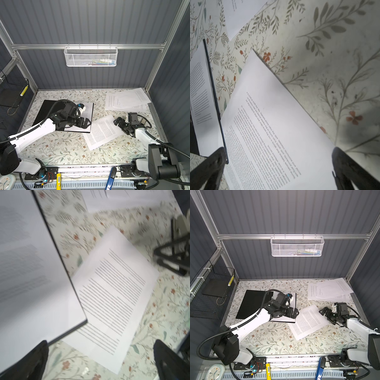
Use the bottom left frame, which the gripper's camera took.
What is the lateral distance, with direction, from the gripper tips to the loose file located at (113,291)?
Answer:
Approximately 3.5 centimetres right.
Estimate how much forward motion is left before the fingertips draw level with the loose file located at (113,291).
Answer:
17.8 centimetres ahead.
